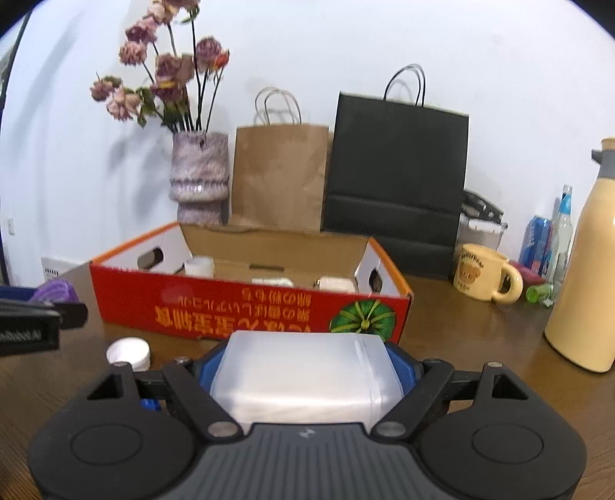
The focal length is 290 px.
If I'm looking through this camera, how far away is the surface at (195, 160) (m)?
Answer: 0.493 m
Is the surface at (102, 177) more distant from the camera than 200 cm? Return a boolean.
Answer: False
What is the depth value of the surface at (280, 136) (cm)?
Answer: 51.9 cm
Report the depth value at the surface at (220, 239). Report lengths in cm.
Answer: 45.0 cm
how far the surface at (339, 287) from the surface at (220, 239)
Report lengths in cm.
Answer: 22.9 cm
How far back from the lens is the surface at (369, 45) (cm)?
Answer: 46.2 cm
